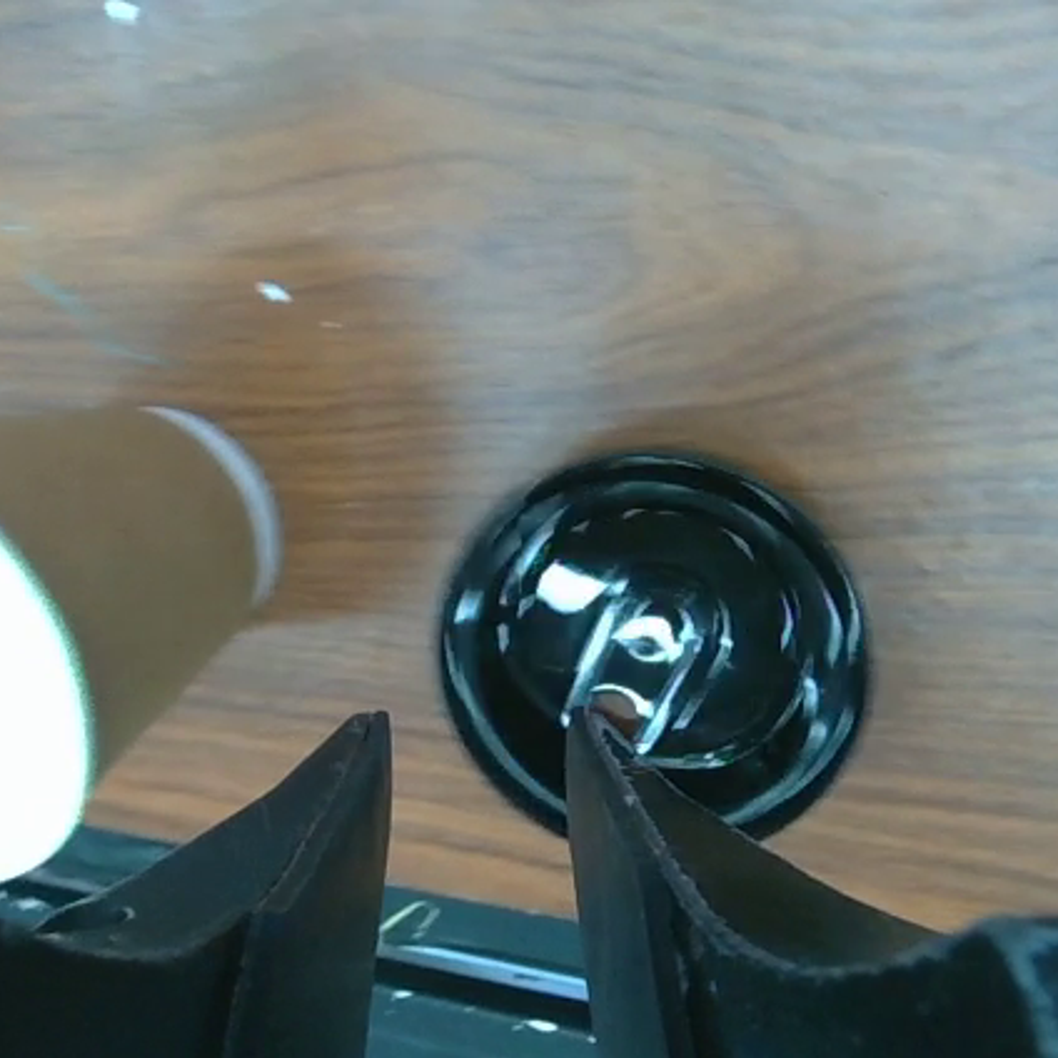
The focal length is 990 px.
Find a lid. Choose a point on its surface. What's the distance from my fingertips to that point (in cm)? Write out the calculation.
Where the fingertips would meet: at (474, 732), depth ≈ 14.9 cm
Lid: at (655, 587), depth ≈ 20.8 cm
Ahead = object depth − fingertip depth = 20.8 − 14.9 = 5.9 cm
Right of the fingertips ≈ 3.7 cm
Down from the fingertips ≈ -2.4 cm
Distance = √(ahead² + right² + down²) = √(5.9² + 3.7² + (-2.4)²) = 7.4 cm
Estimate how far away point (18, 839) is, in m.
0.180
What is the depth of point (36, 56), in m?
0.219
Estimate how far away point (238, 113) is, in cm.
21.0
